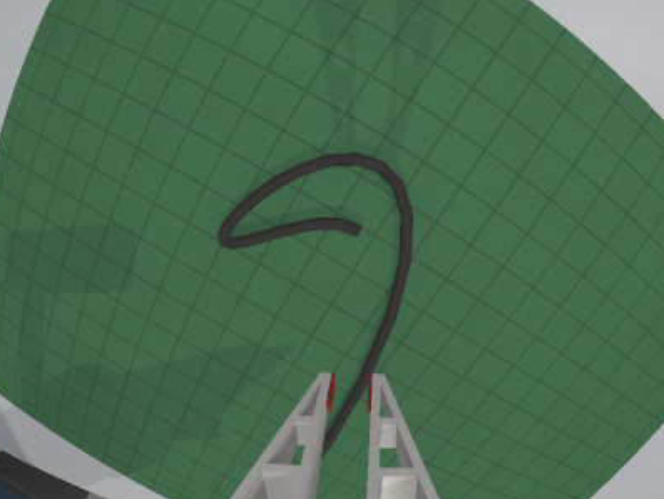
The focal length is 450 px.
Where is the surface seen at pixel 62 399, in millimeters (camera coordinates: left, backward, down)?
(178, -245, 91)

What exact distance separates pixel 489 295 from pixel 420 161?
7.2cm

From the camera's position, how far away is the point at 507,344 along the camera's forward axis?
0.211 m

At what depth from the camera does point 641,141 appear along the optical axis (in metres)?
0.177

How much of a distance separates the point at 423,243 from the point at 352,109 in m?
0.068

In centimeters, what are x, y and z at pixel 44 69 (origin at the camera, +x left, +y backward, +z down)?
(15.0, -18.9, -9.7)

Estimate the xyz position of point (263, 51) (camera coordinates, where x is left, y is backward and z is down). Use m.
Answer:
(0.031, -0.182, -0.087)

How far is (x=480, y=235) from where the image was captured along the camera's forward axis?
19.7 centimetres

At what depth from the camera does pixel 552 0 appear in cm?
16.5

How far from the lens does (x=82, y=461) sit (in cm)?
26.1

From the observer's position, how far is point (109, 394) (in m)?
0.239

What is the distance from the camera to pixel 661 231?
0.188 metres

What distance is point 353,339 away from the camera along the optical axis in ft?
0.710

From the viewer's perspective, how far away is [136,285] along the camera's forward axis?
0.217 metres
